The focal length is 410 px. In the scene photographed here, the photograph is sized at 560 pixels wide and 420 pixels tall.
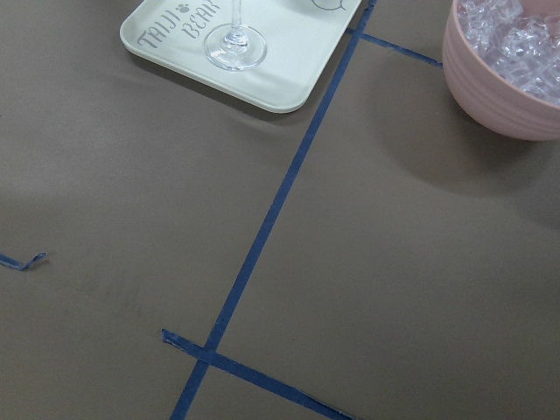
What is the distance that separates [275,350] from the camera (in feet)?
1.076

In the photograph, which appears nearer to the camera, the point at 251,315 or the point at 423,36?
the point at 251,315

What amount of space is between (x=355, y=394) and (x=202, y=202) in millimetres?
209

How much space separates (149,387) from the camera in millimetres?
309

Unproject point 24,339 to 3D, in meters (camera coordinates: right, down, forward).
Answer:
(-0.199, 0.099, 0.315)

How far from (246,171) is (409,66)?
0.787ft

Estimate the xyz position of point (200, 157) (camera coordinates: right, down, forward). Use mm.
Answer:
(-78, -54, 399)

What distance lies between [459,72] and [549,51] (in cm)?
11.1

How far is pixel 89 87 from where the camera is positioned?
1.389 feet

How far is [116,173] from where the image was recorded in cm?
38.4

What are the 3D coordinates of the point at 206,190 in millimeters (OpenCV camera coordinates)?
(-69, -21, 384)

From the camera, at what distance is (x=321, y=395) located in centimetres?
31.7

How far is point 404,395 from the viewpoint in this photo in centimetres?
32.2

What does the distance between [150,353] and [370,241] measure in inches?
8.34

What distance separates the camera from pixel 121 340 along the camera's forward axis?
32.1 centimetres

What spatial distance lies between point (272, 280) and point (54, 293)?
0.587 feet

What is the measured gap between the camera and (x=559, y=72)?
0.407 m

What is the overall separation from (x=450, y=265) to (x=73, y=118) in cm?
39.0

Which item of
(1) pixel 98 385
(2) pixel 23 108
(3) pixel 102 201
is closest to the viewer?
(1) pixel 98 385

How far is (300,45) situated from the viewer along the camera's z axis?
1.555 ft

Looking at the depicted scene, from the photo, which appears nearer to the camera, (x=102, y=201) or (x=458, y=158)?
(x=102, y=201)

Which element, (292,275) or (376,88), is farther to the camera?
(376,88)

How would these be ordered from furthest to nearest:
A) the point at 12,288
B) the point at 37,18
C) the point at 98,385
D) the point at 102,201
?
1. the point at 37,18
2. the point at 102,201
3. the point at 12,288
4. the point at 98,385
